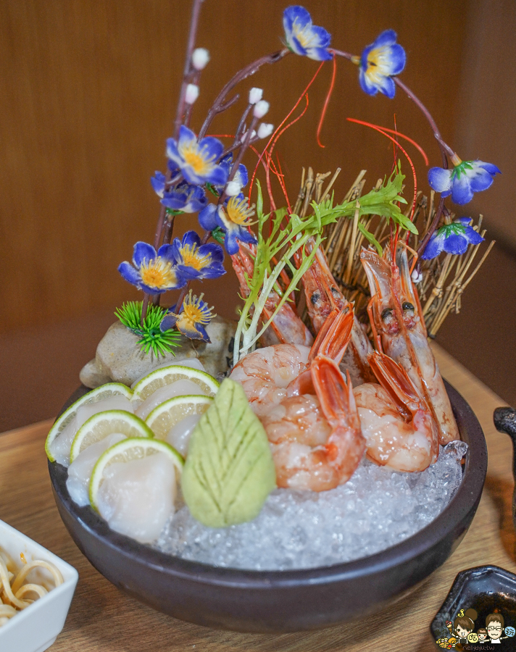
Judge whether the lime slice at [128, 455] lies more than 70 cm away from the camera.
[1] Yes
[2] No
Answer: [2]
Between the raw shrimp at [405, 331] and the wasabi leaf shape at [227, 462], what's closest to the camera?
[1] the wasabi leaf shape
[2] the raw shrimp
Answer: [1]
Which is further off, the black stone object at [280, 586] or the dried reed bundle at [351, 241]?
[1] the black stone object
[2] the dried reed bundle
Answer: [2]
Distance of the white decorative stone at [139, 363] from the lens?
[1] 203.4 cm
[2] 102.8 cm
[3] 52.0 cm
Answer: [3]
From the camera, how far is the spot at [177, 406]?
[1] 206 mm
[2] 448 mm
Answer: [2]
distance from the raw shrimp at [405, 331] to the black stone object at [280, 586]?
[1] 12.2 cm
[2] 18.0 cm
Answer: [2]
